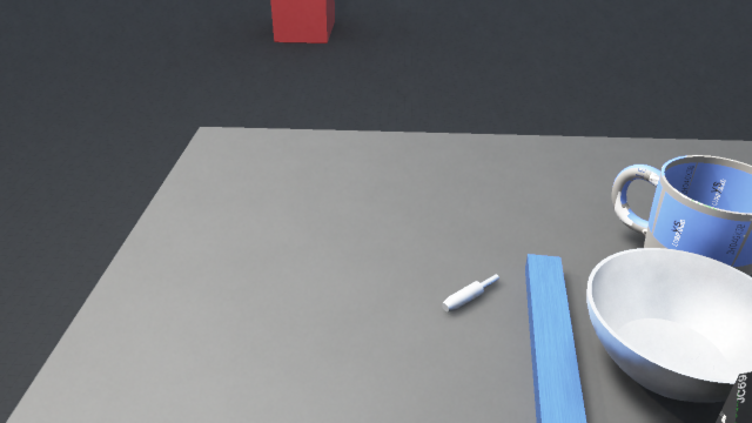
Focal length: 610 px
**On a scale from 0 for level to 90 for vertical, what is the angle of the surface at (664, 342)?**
0°

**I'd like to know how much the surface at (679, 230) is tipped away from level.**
87°

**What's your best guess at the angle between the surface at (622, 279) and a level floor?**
64°

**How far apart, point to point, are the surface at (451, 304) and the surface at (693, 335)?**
6 inches

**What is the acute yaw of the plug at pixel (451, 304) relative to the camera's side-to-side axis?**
39°

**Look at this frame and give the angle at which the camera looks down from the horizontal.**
33°

